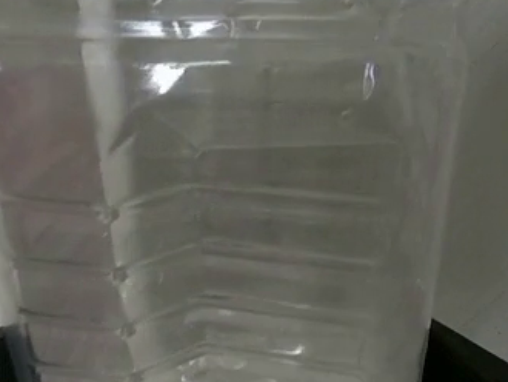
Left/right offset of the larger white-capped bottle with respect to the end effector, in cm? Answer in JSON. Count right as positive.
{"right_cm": -0.4}

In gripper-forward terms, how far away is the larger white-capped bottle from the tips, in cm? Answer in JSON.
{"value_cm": 4.7}

